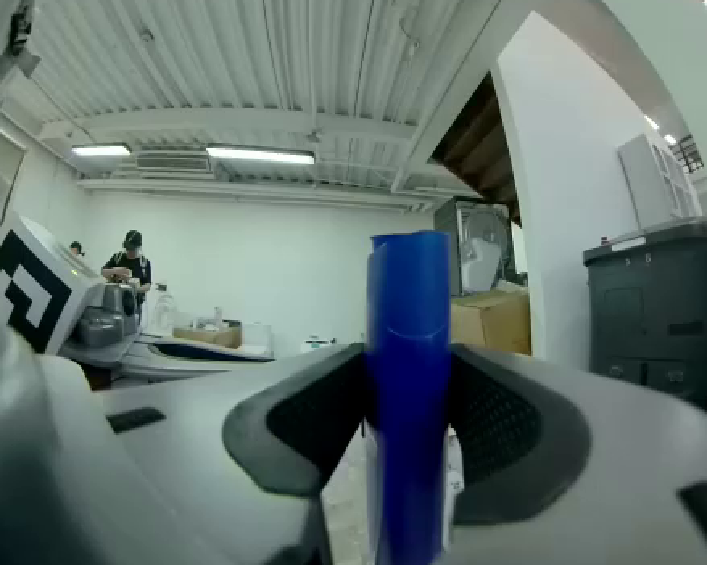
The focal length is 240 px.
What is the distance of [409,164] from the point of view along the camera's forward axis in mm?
2468

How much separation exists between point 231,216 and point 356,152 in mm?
2122

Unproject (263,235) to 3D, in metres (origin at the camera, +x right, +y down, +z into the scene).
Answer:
(-1.320, -0.635, 3.493)

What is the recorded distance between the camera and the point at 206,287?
11.230ft

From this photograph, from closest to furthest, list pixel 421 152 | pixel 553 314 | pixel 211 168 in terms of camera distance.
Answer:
pixel 553 314 < pixel 421 152 < pixel 211 168

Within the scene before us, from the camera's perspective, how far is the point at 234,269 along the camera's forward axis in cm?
345.5

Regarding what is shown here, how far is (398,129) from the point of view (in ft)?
6.78

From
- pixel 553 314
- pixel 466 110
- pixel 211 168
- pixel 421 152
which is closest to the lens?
pixel 553 314

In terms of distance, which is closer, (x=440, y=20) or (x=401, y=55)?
(x=440, y=20)

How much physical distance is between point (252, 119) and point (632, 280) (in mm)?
2944

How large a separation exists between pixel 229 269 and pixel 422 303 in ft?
12.55

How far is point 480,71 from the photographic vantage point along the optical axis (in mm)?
1074

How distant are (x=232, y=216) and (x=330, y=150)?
1.83 metres

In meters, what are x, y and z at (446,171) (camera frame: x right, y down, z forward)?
(1.076, -1.291, 2.494)

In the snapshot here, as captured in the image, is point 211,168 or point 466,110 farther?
point 211,168

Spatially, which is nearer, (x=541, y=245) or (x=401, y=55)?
(x=541, y=245)

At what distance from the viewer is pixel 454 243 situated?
1854 mm

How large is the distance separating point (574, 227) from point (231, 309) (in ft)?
12.63

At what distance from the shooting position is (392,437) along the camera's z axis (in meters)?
0.09

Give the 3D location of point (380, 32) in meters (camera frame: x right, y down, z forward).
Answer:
(0.095, -1.662, 1.107)

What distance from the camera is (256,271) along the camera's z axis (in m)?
3.47

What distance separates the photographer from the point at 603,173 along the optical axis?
943 mm

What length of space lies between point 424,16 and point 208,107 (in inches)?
86.94
